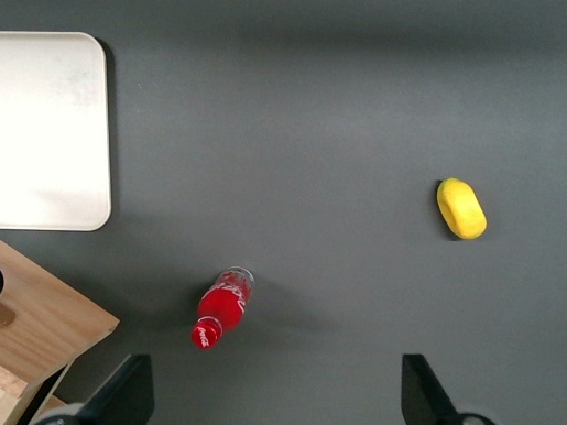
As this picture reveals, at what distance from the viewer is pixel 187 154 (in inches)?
23.50

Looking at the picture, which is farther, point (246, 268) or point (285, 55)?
point (246, 268)

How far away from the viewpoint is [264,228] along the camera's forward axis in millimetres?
604

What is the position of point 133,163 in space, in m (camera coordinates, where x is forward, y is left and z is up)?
(0.602, 0.209, 0.069)

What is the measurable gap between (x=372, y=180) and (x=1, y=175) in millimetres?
523

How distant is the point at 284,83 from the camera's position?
0.58 m

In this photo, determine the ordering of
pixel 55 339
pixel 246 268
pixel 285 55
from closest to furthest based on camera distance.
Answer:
pixel 55 339, pixel 285 55, pixel 246 268

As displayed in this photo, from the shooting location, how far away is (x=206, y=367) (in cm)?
63.4

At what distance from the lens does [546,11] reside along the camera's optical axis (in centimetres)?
55.1

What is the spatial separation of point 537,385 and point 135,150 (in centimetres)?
68.2

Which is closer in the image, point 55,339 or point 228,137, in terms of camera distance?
point 55,339

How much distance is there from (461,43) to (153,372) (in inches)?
25.35

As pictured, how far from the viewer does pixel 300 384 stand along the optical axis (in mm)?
630

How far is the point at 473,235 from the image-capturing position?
0.55m

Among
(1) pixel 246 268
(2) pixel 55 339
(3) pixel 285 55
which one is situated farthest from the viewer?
(1) pixel 246 268

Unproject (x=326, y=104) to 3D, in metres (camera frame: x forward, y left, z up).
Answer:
(0.579, -0.059, 0.148)

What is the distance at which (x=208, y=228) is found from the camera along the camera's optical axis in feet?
2.00

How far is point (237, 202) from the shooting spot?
602 millimetres

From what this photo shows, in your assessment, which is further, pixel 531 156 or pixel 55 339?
pixel 531 156

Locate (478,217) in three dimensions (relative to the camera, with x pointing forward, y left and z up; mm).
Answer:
(534, -250, -6)

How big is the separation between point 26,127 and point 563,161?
74.9cm

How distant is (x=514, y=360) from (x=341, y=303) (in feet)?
0.90

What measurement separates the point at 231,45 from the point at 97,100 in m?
0.20
